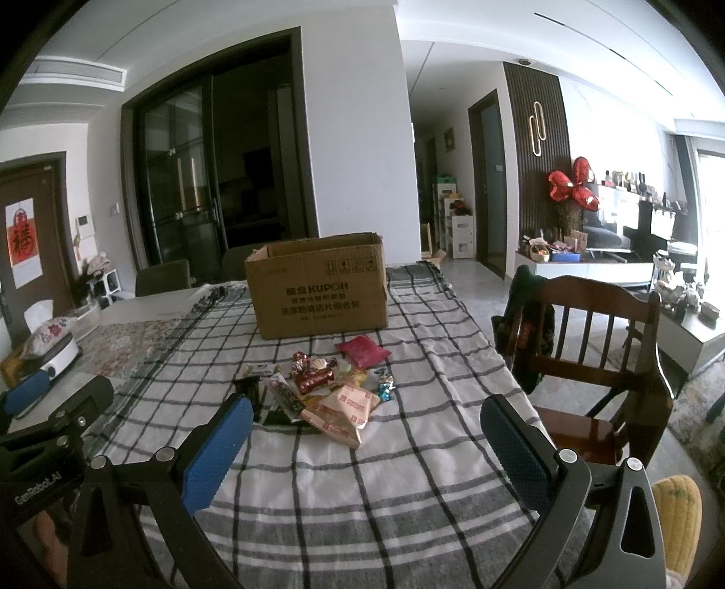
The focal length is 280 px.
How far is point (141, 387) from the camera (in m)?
0.355
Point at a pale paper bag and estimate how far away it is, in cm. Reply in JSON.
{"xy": [342, 408], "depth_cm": 27.1}
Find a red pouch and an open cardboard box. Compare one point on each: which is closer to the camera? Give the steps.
Red pouch: pixel (363, 351), depth ≈ 39.8 cm
Open cardboard box: pixel (317, 286), depth ≈ 44.2 cm
Compare the depths: 39.8 < 44.2
Closer to the camera: red pouch
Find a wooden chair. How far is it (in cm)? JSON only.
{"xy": [603, 358], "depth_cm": 42.3}
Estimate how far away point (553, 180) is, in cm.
191.9
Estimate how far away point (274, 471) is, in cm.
22.9
